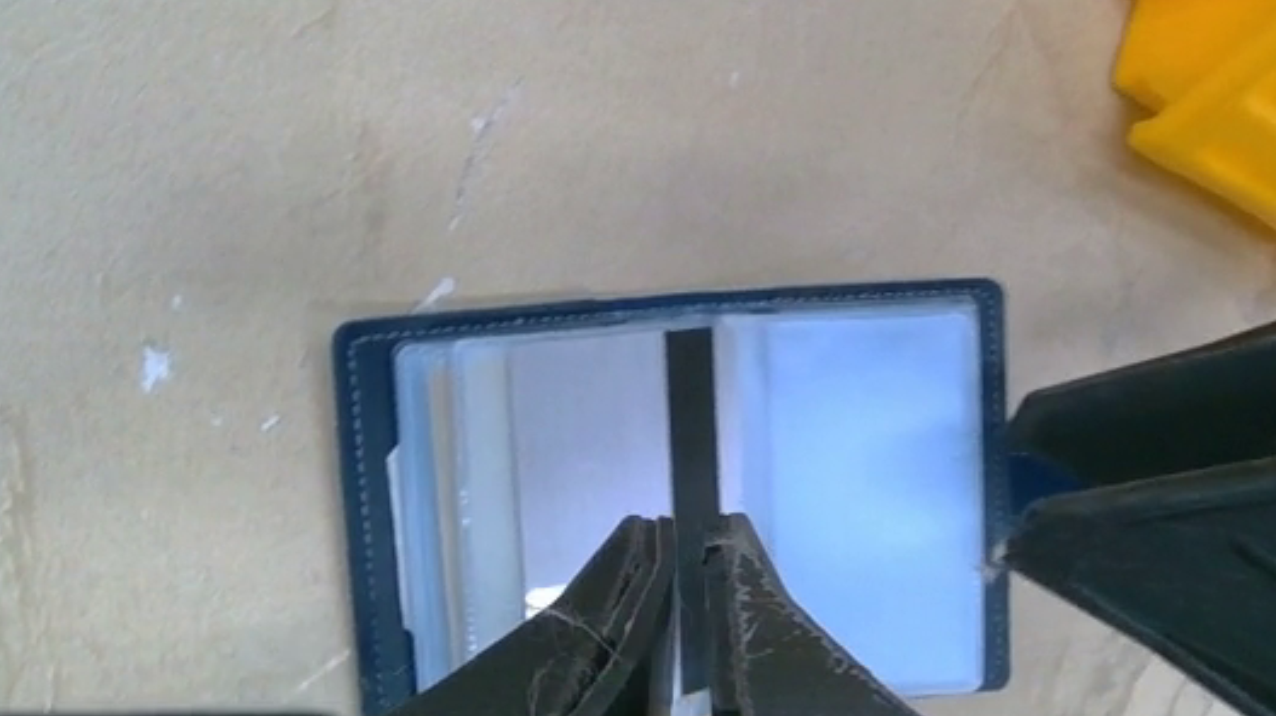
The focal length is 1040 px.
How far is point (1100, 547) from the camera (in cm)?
17.0
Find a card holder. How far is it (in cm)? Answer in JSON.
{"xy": [795, 405], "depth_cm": 24.7}
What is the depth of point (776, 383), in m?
0.246
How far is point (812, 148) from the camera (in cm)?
26.1
